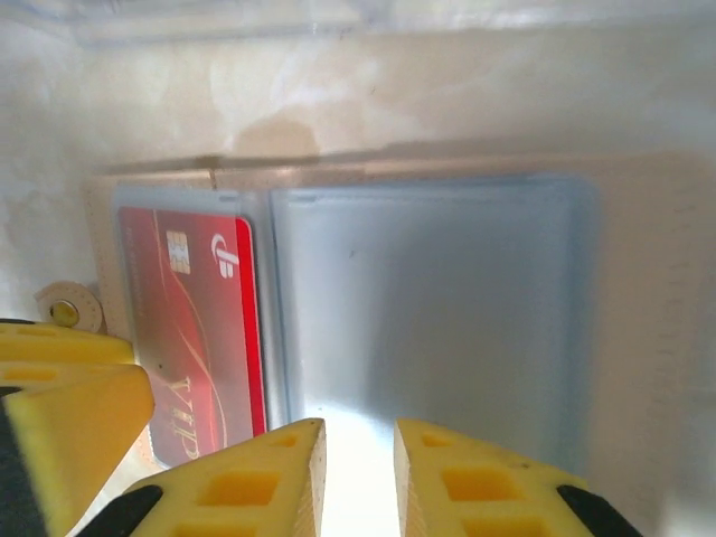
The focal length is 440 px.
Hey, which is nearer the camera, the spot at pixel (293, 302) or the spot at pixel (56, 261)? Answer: the spot at pixel (293, 302)
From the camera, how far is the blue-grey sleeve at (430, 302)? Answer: 8.8 centimetres
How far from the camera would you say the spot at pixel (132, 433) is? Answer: 11.7 centimetres
